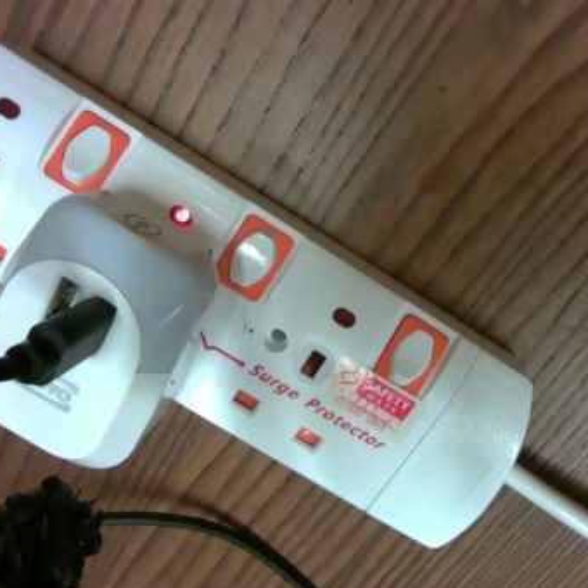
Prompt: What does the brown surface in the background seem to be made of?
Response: It seems to be made of wood or a wood-look laminate.

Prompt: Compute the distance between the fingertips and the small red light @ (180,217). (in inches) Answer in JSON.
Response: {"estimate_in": 4.0}

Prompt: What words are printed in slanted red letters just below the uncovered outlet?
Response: Surge Protector

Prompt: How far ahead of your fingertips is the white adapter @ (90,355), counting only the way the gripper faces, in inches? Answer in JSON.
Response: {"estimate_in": 1.6}

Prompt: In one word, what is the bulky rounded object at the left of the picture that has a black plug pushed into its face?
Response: Charger

